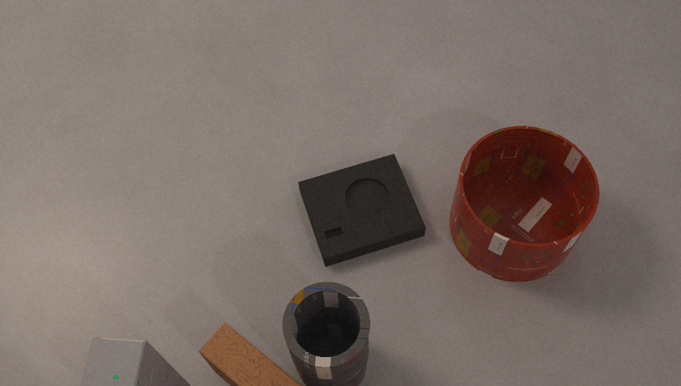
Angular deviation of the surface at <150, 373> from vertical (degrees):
0
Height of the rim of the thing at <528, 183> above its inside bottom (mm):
46
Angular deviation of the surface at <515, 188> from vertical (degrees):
90
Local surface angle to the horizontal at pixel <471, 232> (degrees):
90
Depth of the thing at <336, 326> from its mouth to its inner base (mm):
74
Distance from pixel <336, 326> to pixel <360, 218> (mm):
74
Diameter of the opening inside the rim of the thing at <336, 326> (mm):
34
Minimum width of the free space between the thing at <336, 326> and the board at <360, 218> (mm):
40
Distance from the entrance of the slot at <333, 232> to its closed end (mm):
4
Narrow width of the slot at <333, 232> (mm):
5
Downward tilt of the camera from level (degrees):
62
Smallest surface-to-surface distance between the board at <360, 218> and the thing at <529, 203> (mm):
17
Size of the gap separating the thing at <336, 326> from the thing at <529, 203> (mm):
84
